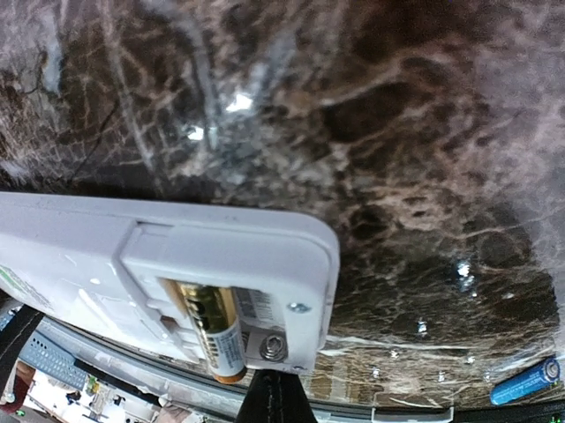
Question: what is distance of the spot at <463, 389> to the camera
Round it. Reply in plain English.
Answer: Looks like 11cm.

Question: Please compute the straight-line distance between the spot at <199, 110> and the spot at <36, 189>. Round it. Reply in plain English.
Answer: Close to 6cm.

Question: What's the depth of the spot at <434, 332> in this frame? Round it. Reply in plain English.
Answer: Close to 7cm.

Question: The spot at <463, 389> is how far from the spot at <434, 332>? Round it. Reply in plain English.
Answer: Straight line: 9cm.

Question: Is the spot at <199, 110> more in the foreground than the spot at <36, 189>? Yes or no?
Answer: Yes

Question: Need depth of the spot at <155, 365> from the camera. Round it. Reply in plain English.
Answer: Roughly 21cm.

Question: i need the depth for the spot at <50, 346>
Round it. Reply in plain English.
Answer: Its depth is about 55cm.

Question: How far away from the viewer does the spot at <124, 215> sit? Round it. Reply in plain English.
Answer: About 5cm from the camera.

